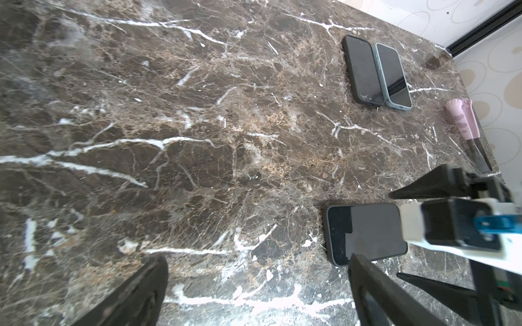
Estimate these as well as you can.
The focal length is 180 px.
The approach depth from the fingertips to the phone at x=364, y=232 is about 13 cm.
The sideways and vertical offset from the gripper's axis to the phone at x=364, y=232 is 16 cm to the right and 12 cm down.
